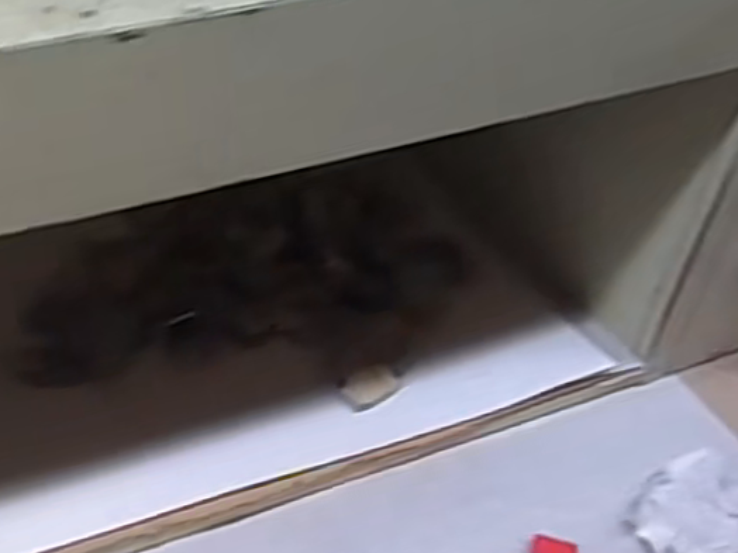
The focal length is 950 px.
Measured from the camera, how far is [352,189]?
0.66 meters

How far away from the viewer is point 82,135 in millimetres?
294

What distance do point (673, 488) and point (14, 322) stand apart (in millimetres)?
376

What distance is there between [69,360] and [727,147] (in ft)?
1.20

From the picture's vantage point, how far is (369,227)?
0.65m

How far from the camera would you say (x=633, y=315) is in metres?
0.58

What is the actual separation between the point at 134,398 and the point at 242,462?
73 millimetres

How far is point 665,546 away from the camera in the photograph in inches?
19.70

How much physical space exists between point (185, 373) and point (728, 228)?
0.30 metres

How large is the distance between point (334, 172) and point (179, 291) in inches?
5.91

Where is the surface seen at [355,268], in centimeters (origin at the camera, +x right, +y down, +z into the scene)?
(-1.1, -0.5, 60.6)

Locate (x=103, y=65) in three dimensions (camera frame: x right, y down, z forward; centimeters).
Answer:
(-8.3, -6.6, 28.9)

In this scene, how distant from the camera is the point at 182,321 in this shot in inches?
21.77

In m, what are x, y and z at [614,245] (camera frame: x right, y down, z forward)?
(0.136, -0.017, 0.571)

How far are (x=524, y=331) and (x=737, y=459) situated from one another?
5.25 inches

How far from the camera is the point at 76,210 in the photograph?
305 millimetres

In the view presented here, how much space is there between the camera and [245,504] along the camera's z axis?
47.4cm

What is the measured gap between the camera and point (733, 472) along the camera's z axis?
1.775ft
